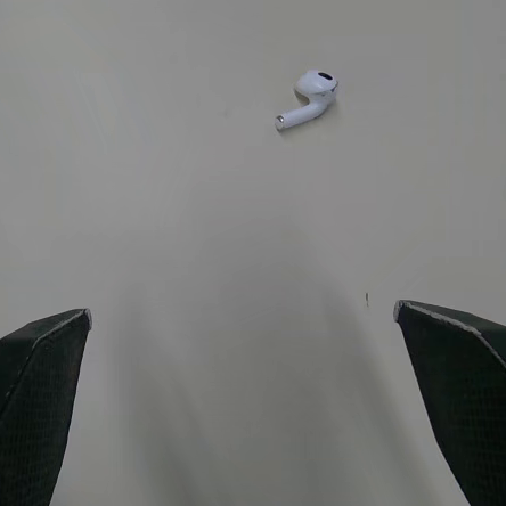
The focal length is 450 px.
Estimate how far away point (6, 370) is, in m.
0.07
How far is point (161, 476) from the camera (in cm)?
16.1
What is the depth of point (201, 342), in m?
0.17
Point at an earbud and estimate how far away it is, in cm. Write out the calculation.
Position in the image: (318, 86)
Edge pixels: (277, 129), (330, 76)
Apparent size = sqrt((330 - 277)**2 + (129 - 76)**2) = 75 px
Real size ~ 3.1 cm
Distance = focal length * real size / apparent size = 450 * 3.1 / 75 = 18.6 cm
